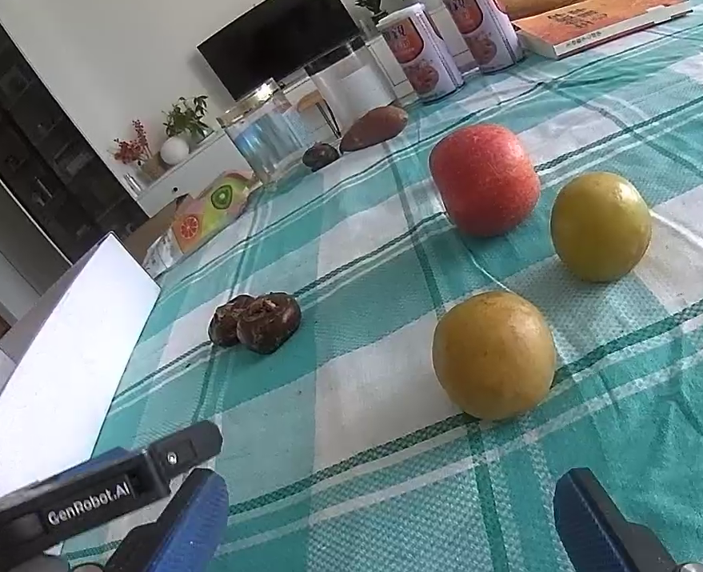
How far apart, point to point, are pixel x=217, y=304 and pixel x=572, y=542? I need it in m.
Answer: 0.40 meters.
How far apart, point to point, are pixel x=593, y=197 and pixel x=82, y=18? I need it in m.
Answer: 3.45 meters.
How far apart, point to point, are pixel x=14, y=295 and pixel x=176, y=110? I need it in m.
Answer: 2.39 meters.
By what amount is pixel x=14, y=295 deeper than pixel x=572, y=542? I need it in m.
Answer: 3.62 meters.
If I'm looking through this camera, how far away is pixel x=176, y=110? I need it in m.
Answer: 2.88 meters.
Work out how far pixel x=268, y=3 is from the camera's viewpoint. I need it in m.
Answer: 2.56 meters.
